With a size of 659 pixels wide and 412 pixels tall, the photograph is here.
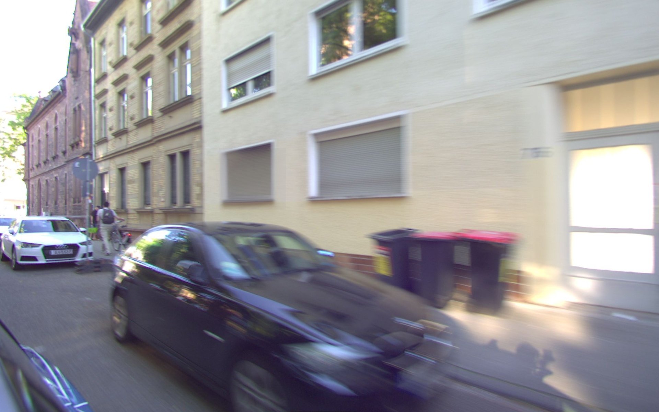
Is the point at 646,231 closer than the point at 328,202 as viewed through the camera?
Yes

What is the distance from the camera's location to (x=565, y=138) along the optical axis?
486 centimetres

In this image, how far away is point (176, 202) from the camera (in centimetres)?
1220

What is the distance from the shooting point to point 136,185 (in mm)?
14941

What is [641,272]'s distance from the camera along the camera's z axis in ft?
14.5

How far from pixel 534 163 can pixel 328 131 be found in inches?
163

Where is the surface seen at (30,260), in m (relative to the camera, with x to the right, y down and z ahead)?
(-7.76, 1.43, 9.02)

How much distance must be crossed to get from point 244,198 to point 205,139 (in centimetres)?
259

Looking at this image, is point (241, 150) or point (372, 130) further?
point (241, 150)

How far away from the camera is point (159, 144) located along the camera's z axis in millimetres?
13169

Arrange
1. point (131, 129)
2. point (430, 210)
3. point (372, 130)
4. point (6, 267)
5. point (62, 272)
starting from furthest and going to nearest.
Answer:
point (131, 129) → point (6, 267) → point (62, 272) → point (372, 130) → point (430, 210)

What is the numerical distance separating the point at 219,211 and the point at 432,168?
262 inches

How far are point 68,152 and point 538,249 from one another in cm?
2660

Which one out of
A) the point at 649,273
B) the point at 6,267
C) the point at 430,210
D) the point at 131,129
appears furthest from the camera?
the point at 131,129

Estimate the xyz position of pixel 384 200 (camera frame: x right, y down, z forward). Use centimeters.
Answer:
(114, -8, 645)

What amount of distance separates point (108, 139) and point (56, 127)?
12.4 metres

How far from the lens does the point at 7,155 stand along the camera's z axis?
3762cm

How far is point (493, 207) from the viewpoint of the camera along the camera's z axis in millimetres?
5203

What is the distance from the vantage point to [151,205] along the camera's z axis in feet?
45.2

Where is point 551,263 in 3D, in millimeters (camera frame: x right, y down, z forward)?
(3118, 791, 4713)

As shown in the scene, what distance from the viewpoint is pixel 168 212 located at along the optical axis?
41.0 feet

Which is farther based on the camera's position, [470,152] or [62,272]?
[62,272]

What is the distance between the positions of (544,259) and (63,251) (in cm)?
1123
